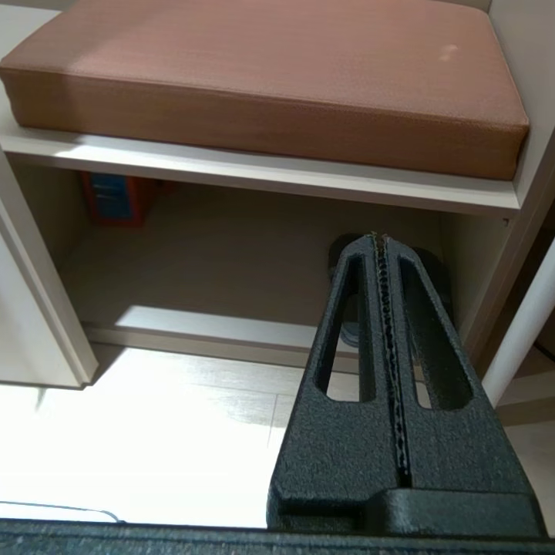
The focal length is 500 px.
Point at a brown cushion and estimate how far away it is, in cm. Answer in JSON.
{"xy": [266, 69], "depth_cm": 66.6}
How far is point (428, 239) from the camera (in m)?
1.128
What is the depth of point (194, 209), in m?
1.148
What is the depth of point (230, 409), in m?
0.895
